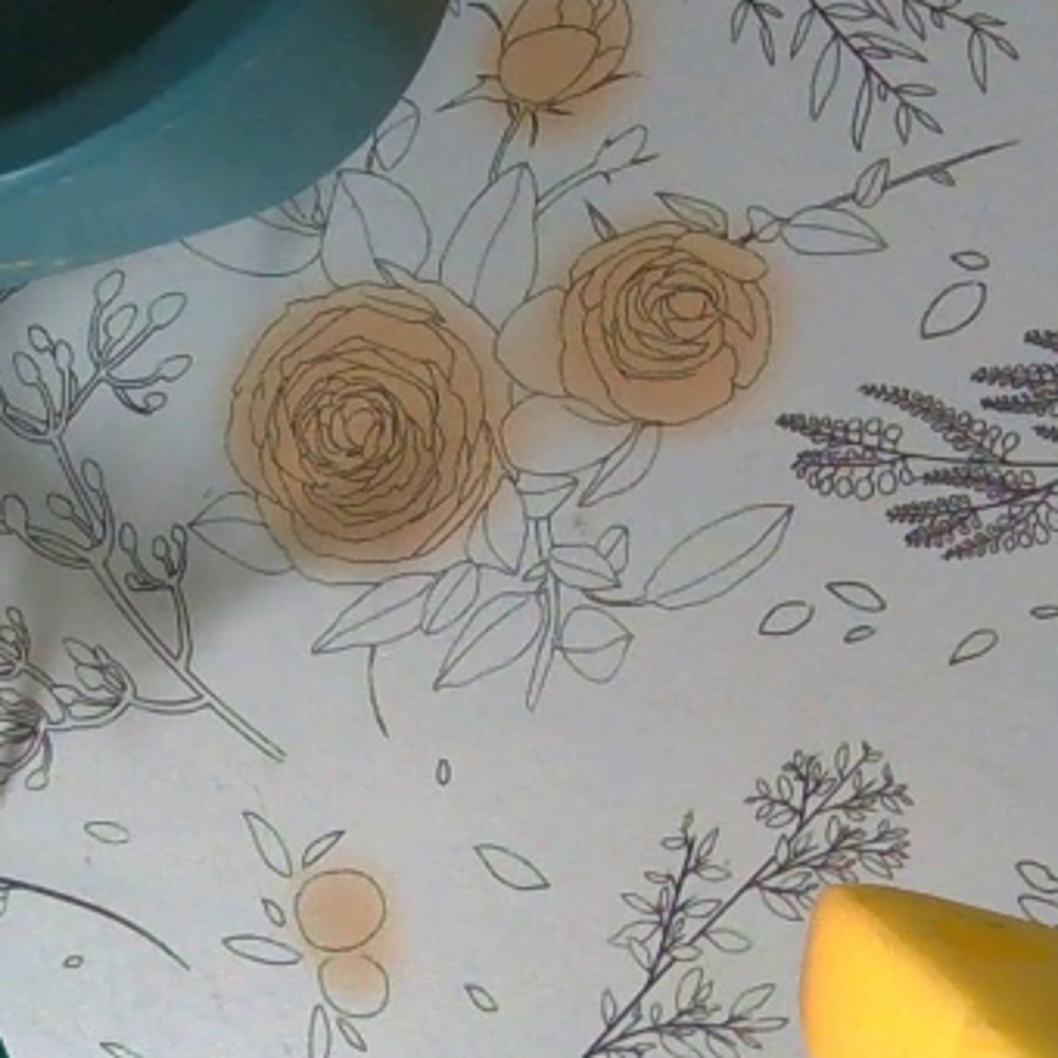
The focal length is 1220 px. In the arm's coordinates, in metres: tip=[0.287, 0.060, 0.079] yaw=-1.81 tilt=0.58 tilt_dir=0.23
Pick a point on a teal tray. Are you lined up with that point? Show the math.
Teal tray: pixel (138, 135)
Spot straight below the gripper: (516, 804)
Error right in the picture ≈ -0.020 m
Error up in the picture ≈ 0.067 m
Picture right, in the arm's axes = (cos(yaw), sin(yaw)) = (cos(-1.81), sin(-1.81)) = (-0.237, -0.972)
Picture up, in the arm's axes = (-sin(yaw), cos(yaw)) = (0.972, -0.237)
Move = error right × picture right + error up × picture up = -0.020 × (-0.237, -0.972) + 0.067 × (0.972, -0.237) = (0.070, 0.004) m
Goal = tip + move = (0.287, 0.060) + (0.070, 0.004) = (0.357, 0.064) m
Distance to move = √(0.070² + 0.004²) = 0.070 m
Lined up (within 0.02 m)? 0.070 ≥ 0.02, so no
